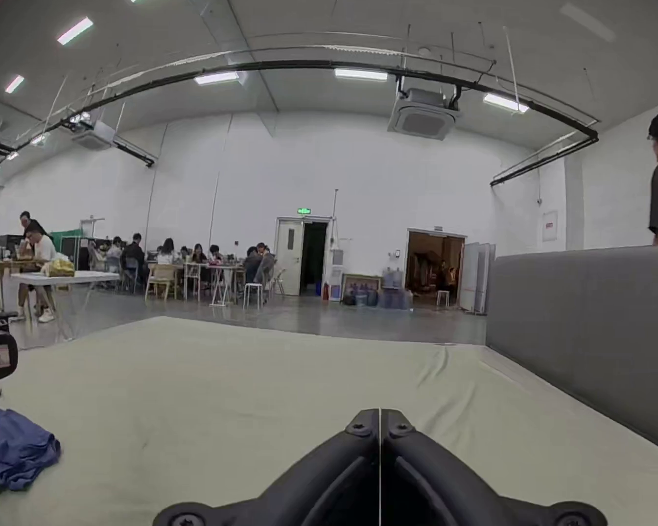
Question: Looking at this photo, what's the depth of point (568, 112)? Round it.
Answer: about 4.2 metres

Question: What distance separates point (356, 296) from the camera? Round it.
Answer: about 6.6 metres

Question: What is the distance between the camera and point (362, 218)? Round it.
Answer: about 7.3 metres

